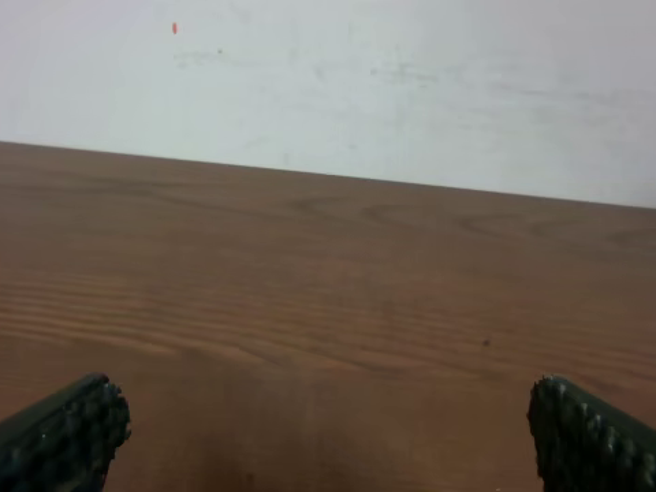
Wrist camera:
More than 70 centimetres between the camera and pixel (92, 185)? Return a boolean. False
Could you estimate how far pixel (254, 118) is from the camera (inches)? 22.7 inches
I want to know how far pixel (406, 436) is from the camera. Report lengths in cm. 27.6 centimetres
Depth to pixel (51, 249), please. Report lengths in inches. 15.9 inches
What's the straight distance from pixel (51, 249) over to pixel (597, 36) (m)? 0.640 metres
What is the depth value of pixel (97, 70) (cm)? 54.8 centimetres
